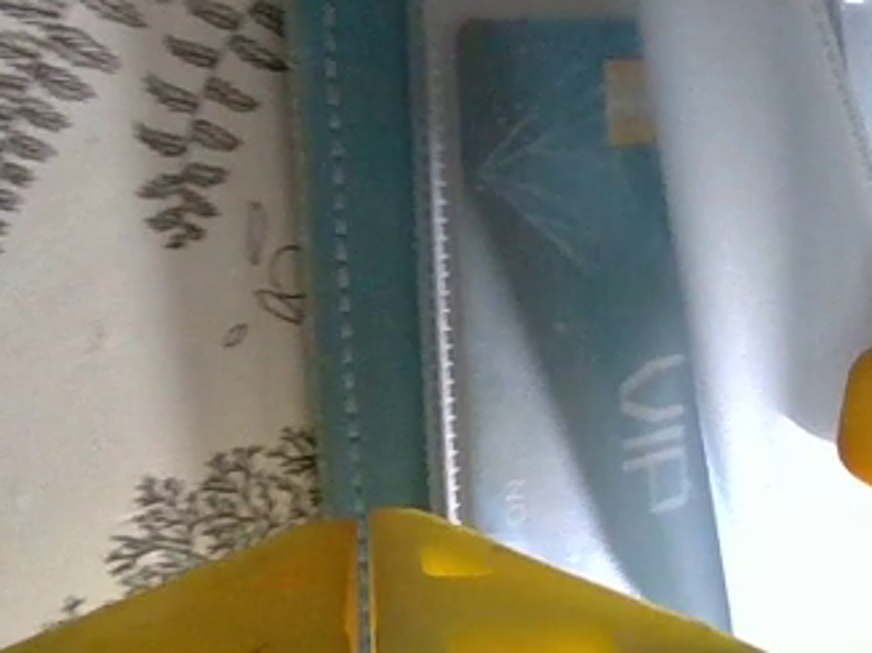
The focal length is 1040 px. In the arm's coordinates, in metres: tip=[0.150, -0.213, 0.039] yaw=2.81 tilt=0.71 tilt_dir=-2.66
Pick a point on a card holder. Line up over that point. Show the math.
Card holder: at (361, 238)
Spot straight below the gripper: (242, 501)
Offset right in the image ≈ 0.012 m
Offset up in the image ≈ 0.030 m
Image right, in the arm's axes = (cos(yaw), sin(yaw)) = (cos(2.81), sin(2.81)) = (-0.946, 0.326)
Image up, in the arm's axes = (-sin(yaw), cos(yaw)) = (-0.326, -0.946)
Move = offset right · image right + offset up · image up = 0.012 · (-0.946, 0.326) + 0.030 · (-0.326, -0.946) = (-0.021, -0.024) m
New position = tip + move = (0.150, -0.213) + (-0.021, -0.024) = (0.129, -0.237) m
Distance to move = √((-0.021)² + (-0.024)²) = 0.032 m
Lined up already (within 0.02 m)? 0.032 ≥ 0.02, so no
